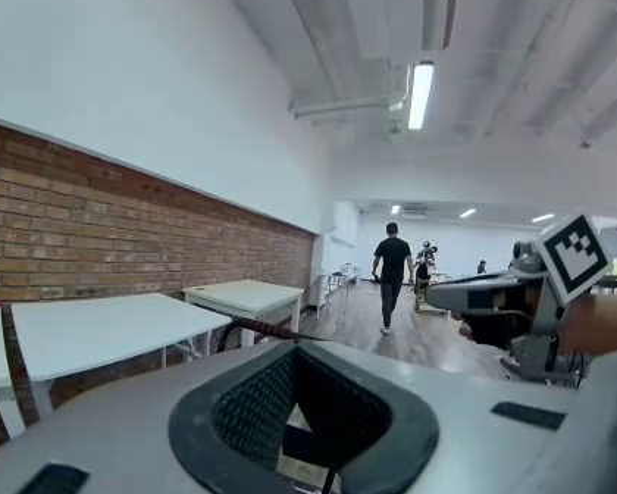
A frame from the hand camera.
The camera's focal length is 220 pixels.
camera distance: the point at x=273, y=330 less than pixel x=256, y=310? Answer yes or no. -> yes
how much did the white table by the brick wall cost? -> can't tell from the photo
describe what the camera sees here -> A wide-angle view of a large room with white tables along a brick wall, a person in dark clothes walking on the wood-look floor, a few other people further back, and a grey device with a black-and-white square marker held at the right.
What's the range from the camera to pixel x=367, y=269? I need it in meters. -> Somewhere near 5.95 metres.
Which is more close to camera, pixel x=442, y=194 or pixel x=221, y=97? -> Pixel x=221, y=97, by the look of it.
